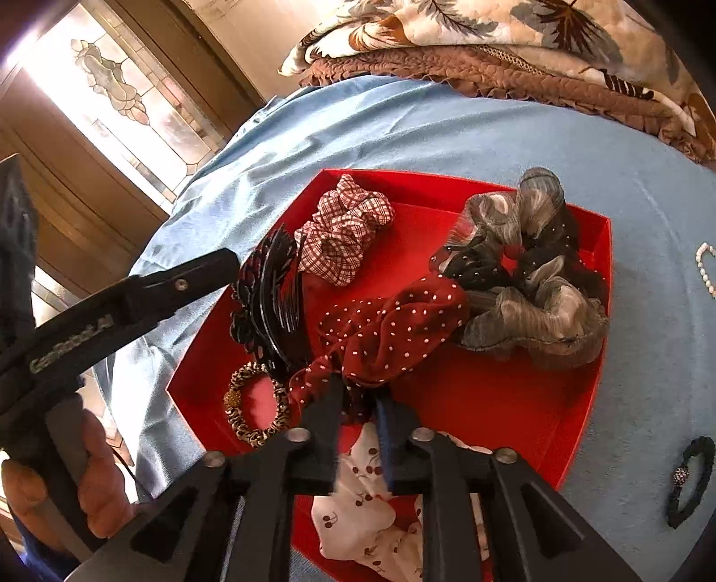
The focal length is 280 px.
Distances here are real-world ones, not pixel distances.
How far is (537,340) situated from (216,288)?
0.143 meters

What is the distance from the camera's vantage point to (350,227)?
0.176 metres

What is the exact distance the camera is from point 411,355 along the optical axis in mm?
103

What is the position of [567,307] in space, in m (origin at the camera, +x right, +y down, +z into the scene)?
(0.087, -0.001, 0.087)

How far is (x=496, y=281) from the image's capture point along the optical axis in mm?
108

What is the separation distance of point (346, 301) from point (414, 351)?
0.089 m

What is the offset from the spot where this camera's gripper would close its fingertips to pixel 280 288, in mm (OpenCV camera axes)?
(-49, -51, 48)

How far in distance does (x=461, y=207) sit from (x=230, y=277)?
160 mm

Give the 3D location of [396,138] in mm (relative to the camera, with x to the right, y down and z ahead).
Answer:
(49, -195, 267)

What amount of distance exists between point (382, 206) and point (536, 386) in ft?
0.490

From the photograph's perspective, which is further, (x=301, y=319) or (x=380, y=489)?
(x=301, y=319)

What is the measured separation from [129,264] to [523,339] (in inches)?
40.61

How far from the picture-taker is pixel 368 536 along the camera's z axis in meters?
0.083

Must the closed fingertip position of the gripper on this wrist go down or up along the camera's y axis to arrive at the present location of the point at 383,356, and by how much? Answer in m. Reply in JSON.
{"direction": "up", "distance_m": 0.019}

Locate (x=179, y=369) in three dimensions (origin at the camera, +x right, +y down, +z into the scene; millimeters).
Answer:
(-133, 45, 177)

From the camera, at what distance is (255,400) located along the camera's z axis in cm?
17.5

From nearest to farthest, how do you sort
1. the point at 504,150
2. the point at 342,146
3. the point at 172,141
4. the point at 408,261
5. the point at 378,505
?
the point at 378,505
the point at 408,261
the point at 504,150
the point at 342,146
the point at 172,141

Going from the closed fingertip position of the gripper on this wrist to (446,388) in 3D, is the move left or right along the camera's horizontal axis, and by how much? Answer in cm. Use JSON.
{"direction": "right", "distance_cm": 4.8}

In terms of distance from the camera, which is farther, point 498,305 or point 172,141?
point 172,141

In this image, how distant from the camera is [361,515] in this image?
0.088 metres

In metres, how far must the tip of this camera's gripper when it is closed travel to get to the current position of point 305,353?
0.042

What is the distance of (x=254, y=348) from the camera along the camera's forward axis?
16.4 cm

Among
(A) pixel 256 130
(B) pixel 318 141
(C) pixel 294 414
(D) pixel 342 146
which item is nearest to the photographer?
(C) pixel 294 414

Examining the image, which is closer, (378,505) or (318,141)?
(378,505)

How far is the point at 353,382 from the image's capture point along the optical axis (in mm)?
104

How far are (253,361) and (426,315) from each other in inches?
5.45

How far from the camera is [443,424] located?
12.8 centimetres
